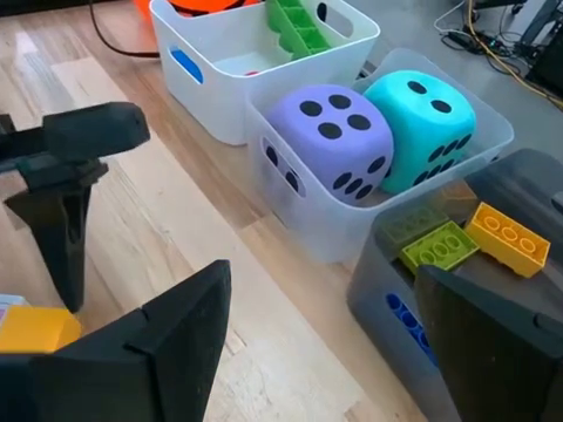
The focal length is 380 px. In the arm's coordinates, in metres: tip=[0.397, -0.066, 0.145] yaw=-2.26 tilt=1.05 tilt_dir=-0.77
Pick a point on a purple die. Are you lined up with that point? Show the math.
Purple die: pixel (332, 138)
Going straight down, the gripper lands at: (266, 407)
Error right in the image ≈ 0.029 m
Error up in the image ≈ 0.150 m
Image right, in the arm's axes = (cos(yaw), sin(yaw)) = (cos(-2.26), sin(-2.26)) = (-0.636, -0.772)
Image up, in the arm's axes = (-sin(yaw), cos(yaw)) = (0.772, -0.636)
Move = error right · image right + error up · image up = 0.029 · (-0.636, -0.772) + 0.150 · (0.772, -0.636) = (0.097, -0.118) m
New position = tip + move = (0.397, -0.066) + (0.097, -0.118) = (0.494, -0.184) m
Distance to move = √(0.097² + (-0.118)²) = 0.153 m
Lined up (within 0.02 m)? 0.153 ≥ 0.02, so no
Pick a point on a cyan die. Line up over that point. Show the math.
Cyan die: pixel (419, 111)
Going straight down, the gripper lands at: (266, 407)
Error right in the image ≈ 0.101 m
Error up in the image ≈ 0.195 m
Image right, in the arm's axes = (cos(yaw), sin(yaw)) = (cos(-2.26), sin(-2.26)) = (-0.636, -0.772)
Image up, in the arm's axes = (-sin(yaw), cos(yaw)) = (0.772, -0.636)
Move = error right · image right + error up · image up = 0.101 · (-0.636, -0.772) + 0.195 · (0.772, -0.636) = (0.086, -0.202) m
New position = tip + move = (0.397, -0.066) + (0.086, -0.202) = (0.483, -0.268) m
Distance to move = √(0.086² + (-0.202)²) = 0.220 m
Lined up before moving (within 0.02 m)? 0.220 ≥ 0.02, so no
